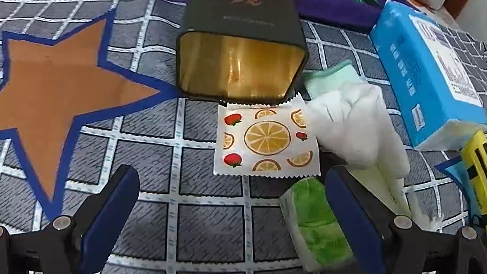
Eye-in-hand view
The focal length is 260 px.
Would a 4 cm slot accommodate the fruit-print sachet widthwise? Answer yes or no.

no

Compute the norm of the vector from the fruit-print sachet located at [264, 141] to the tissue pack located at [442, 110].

15.1 cm

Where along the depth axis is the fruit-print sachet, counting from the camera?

16.2 cm

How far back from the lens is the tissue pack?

16.3 cm

